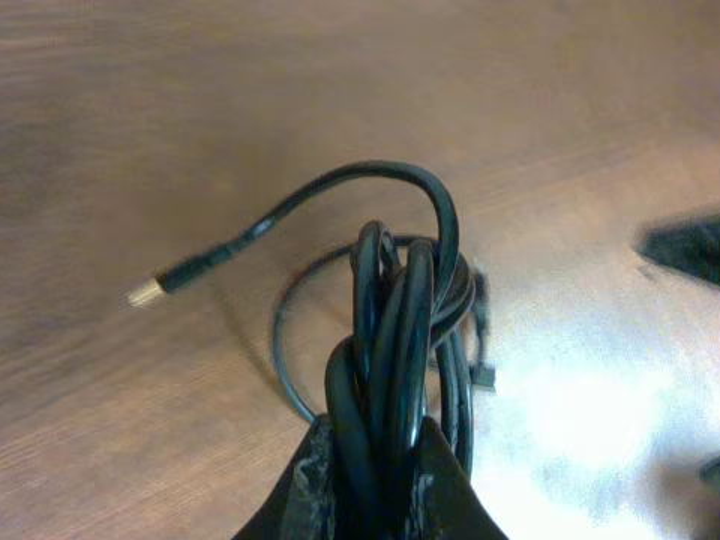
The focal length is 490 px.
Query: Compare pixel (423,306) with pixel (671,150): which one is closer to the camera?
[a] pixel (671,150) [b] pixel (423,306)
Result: b
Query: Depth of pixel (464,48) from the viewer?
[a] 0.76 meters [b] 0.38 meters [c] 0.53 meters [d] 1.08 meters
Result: b
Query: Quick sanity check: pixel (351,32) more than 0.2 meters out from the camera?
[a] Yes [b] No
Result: a
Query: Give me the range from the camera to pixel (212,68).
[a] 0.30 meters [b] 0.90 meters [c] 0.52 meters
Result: a
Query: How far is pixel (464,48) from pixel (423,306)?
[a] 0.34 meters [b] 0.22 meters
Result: a
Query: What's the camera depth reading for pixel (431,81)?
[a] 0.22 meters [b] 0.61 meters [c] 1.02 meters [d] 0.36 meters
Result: d
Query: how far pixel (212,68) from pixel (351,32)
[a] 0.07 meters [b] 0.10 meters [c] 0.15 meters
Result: b
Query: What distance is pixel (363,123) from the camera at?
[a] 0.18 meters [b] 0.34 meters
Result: b
